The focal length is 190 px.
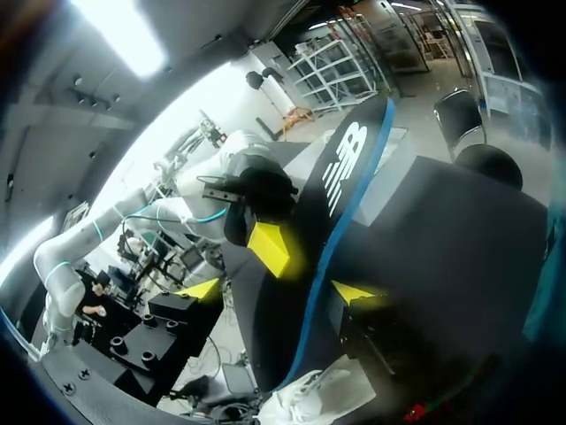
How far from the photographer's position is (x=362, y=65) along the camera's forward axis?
2.159 metres

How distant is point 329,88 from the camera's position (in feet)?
10.860

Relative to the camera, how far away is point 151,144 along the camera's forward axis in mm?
3523

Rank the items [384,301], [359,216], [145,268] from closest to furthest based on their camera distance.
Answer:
[384,301] < [359,216] < [145,268]

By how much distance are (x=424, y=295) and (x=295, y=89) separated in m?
5.275

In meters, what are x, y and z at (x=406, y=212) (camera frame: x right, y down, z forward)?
(0.291, -0.004, 0.349)

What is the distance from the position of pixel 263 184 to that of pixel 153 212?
443 millimetres

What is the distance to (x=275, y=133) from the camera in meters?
4.671

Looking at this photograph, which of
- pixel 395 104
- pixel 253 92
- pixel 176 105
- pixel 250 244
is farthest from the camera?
pixel 253 92

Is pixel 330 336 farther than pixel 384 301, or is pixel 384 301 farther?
pixel 330 336

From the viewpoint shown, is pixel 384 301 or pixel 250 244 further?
pixel 250 244

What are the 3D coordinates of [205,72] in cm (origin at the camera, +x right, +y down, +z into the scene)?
(-172.2, -343.3, 328.9)

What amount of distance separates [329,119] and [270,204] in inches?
161.44

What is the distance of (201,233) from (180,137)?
1212 mm

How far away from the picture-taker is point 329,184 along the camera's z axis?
106 millimetres

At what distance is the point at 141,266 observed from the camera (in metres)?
1.550

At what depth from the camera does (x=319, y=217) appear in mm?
103

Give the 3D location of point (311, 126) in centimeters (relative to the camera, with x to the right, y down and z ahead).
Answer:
(81.0, -207.5, 398.8)

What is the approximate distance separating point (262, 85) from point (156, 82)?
8.872ft

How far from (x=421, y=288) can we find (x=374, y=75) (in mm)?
3470

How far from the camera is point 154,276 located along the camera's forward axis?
2202 millimetres

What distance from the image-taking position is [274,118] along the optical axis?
448.6 cm

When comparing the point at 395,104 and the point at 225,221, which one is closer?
the point at 225,221
